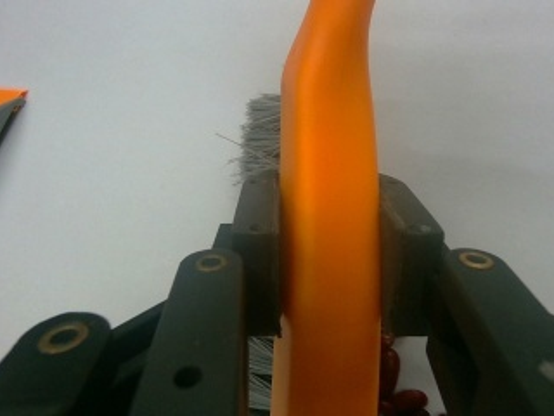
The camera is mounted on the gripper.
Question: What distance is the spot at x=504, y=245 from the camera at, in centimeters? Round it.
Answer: 12 centimeters

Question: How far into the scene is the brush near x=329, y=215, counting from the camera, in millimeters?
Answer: 84 millimeters

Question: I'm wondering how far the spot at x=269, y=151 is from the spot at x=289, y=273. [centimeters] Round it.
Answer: 8 centimeters

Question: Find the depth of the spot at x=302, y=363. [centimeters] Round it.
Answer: 8 centimeters

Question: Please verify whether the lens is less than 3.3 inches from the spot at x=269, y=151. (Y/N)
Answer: N

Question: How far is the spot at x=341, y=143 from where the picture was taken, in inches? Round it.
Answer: 3 inches

